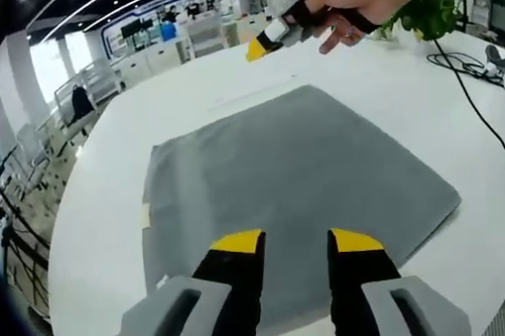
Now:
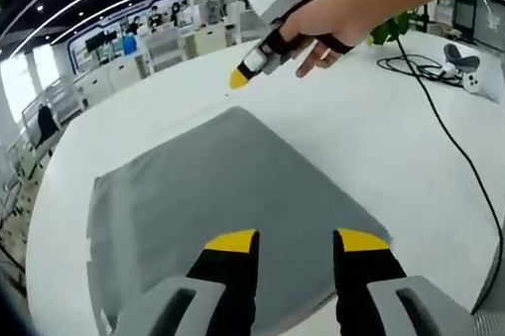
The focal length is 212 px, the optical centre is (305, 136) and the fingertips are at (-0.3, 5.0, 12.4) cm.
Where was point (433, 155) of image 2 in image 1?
[474, 147]
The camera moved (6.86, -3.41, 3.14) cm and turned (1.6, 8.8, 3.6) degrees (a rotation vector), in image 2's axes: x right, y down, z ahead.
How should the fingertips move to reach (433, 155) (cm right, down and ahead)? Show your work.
Same point in image 1: (474, 147)
Lens distortion: too large to triangulate
Estimated depth ≈ 28.9 cm
Right of the camera ≈ 20.2 cm
Down from the camera ≈ 2.9 cm
From the fingertips = (right, down, depth) − fingertips = (20.2, 2.9, 28.9) − (-0.3, 5.0, 12.4) = (20.5, -2.1, 16.5) cm
Between the fingers? no
